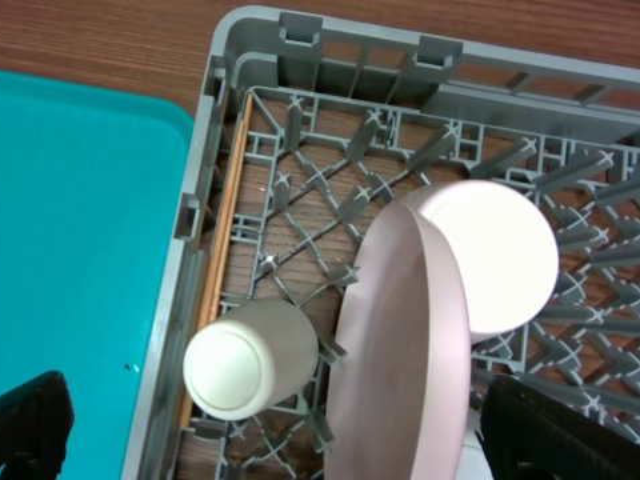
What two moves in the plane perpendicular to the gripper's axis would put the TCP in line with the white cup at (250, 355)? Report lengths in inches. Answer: 0.6 inches to the left and 3.6 inches down.
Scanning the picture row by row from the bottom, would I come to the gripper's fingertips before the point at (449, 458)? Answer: No.
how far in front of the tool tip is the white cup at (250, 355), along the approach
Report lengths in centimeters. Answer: 12.3 centimeters.
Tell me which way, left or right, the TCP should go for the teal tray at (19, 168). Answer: Left.
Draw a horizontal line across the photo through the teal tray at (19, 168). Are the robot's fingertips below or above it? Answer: Below.
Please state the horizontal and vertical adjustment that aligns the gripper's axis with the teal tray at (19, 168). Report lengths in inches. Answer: 8.9 inches to the left and 1.2 inches down.
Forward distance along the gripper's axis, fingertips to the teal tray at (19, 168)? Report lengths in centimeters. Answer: 29.4 centimeters.
